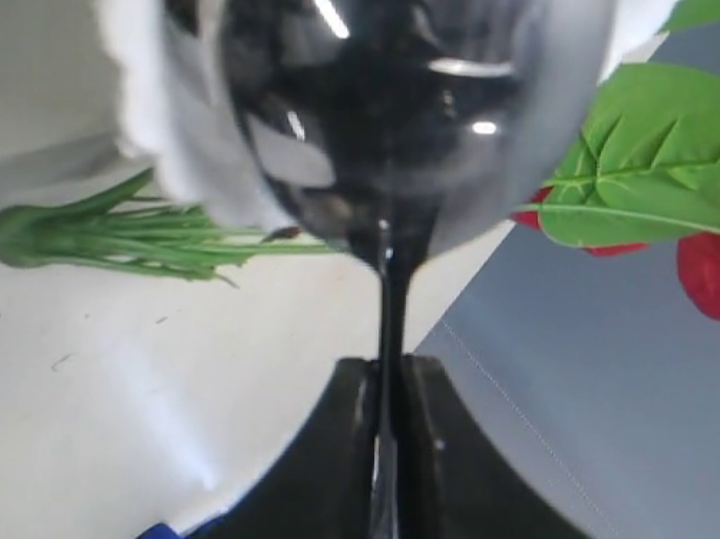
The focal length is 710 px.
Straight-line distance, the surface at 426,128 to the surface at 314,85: 1.6 centimeters.
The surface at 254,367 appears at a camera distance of 44.4 centimeters.
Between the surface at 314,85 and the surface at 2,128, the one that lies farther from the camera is the surface at 2,128.
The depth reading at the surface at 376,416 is 10.0 centimeters.
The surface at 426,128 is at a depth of 9.3 centimeters.
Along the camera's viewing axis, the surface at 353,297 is 45.2 centimeters out.
